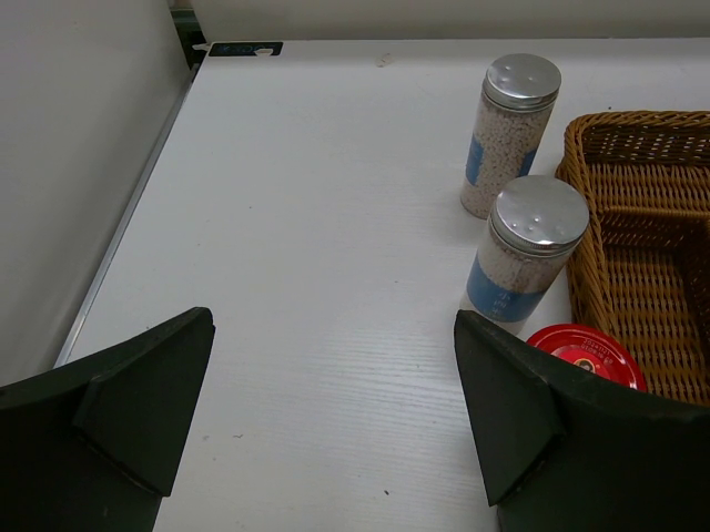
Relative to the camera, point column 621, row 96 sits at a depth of 52.6 centimetres.
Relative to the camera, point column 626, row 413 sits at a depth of 6.1 centimetres.
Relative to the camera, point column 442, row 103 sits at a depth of 54.6 centimetres.
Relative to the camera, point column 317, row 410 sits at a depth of 36.4 centimetres.
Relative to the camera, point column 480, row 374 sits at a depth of 12.0 centimetres.
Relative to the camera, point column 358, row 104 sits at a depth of 55.7 centimetres.
